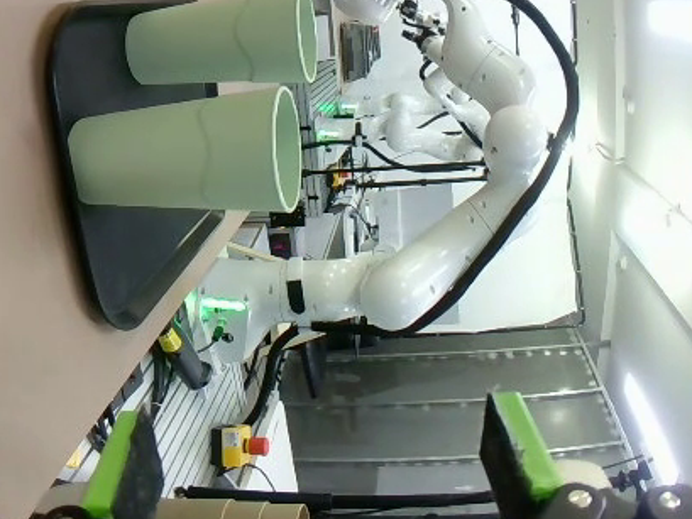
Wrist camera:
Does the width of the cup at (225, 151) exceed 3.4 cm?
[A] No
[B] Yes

[B]

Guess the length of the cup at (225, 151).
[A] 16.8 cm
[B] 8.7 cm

[A]

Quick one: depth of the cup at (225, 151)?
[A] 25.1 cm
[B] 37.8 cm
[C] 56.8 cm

[B]

